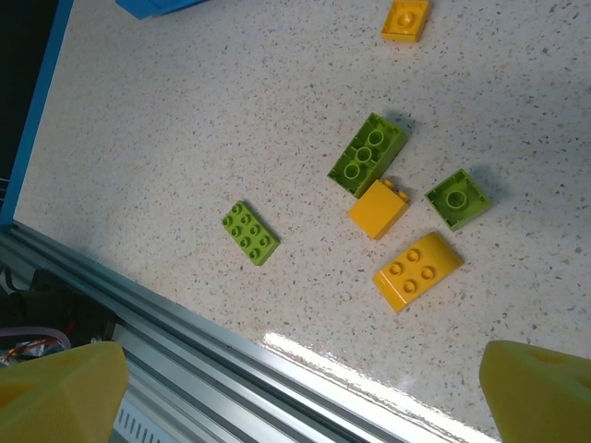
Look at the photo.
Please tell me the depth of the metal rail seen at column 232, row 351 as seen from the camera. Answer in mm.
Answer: roughly 359 millimeters
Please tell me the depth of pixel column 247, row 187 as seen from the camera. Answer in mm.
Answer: roughly 372 millimeters
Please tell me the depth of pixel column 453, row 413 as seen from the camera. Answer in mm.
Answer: roughly 254 millimeters
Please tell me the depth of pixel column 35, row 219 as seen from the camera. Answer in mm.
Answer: roughly 576 millimeters
